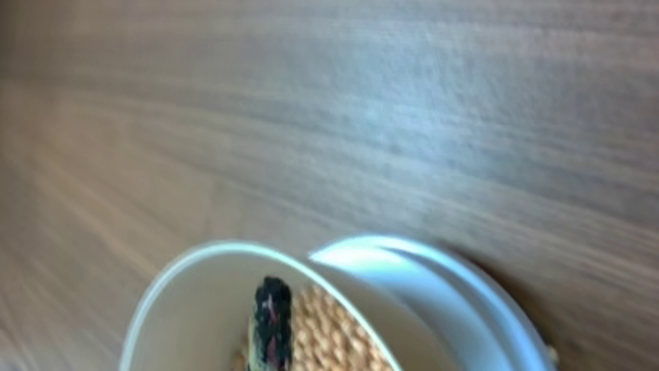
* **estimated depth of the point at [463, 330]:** 19cm
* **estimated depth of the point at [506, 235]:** 23cm
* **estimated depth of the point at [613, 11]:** 21cm
